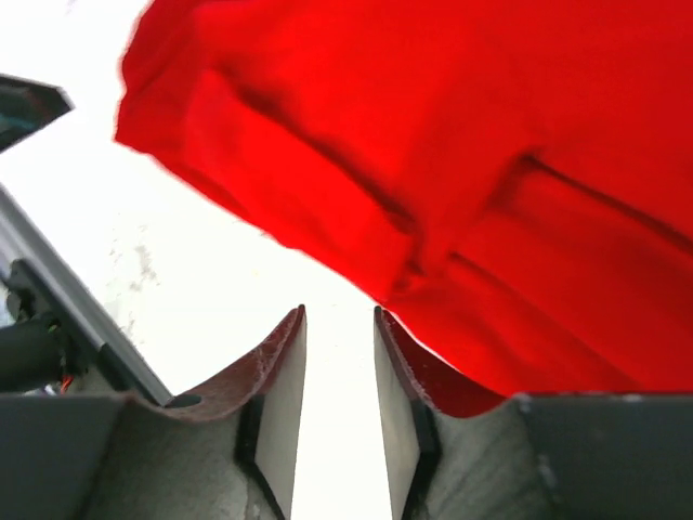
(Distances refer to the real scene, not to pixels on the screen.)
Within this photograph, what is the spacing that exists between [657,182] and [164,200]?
0.28m

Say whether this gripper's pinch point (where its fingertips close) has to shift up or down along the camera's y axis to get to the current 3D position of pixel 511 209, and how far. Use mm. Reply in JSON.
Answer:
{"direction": "up", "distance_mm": 42}

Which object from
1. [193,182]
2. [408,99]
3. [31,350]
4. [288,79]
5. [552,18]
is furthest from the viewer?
[31,350]

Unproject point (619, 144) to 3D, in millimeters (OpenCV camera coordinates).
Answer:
(99, -42, 150)

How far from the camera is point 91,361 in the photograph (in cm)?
36.5

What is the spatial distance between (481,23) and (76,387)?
425mm

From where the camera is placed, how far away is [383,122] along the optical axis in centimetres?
19.1

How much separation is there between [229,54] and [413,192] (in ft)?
0.41

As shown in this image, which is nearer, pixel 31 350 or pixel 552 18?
pixel 552 18

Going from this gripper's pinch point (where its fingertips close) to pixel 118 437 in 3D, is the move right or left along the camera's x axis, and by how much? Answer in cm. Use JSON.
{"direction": "left", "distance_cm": 1.6}

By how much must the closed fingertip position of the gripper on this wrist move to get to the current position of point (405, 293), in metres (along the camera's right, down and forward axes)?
(0.030, -0.006, 0.046)

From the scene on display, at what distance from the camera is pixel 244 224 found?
25.8 centimetres

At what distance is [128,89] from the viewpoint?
0.27 m

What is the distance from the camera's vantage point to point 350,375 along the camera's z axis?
233 mm

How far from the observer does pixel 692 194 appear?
0.14 m

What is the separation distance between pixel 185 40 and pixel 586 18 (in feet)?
0.71

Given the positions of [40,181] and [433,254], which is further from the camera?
[40,181]

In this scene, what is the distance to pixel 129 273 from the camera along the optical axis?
332mm

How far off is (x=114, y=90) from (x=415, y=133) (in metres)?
0.24

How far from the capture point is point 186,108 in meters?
0.26

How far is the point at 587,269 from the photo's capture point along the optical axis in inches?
6.32

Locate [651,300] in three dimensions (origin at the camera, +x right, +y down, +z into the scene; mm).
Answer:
(111, 14, 151)

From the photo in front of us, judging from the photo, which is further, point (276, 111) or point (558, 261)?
point (276, 111)

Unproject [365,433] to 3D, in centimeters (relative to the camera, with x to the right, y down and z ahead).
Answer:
(1.1, 9.6, 23.4)

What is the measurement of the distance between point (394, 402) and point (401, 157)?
127 millimetres

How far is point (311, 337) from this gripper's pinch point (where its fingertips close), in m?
0.10

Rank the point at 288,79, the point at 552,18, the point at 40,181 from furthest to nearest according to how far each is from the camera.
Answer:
the point at 40,181 > the point at 288,79 > the point at 552,18
